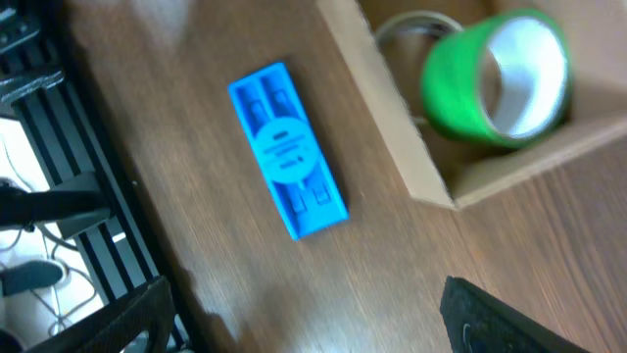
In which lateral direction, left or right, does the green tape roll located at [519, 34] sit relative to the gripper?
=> Should be right.
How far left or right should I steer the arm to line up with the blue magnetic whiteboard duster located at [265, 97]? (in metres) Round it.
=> 0.04 m to the left to line up with the blue magnetic whiteboard duster located at [265, 97].
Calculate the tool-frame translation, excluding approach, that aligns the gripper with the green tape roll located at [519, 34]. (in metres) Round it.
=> The in-plane displacement from the gripper axis to the green tape roll located at [519, 34] amounts to 0.15 m to the right and 0.07 m up.
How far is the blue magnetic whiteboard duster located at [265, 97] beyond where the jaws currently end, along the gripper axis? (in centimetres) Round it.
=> Around 21 cm to go.
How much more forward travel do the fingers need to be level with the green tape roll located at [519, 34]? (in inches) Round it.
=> It's 7 in.
